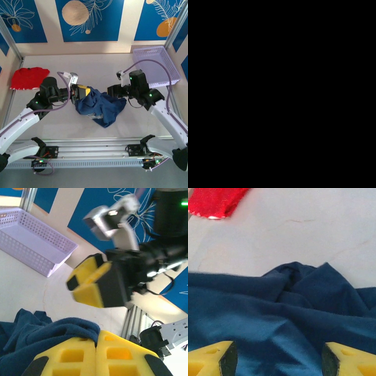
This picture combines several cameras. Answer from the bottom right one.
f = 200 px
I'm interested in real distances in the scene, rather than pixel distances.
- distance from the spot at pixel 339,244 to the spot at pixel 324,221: 7 centimetres
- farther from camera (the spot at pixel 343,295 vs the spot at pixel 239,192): the spot at pixel 239,192
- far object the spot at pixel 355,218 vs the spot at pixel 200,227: the spot at pixel 200,227
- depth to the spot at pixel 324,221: 41 centimetres
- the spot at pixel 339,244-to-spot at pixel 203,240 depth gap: 21 centimetres
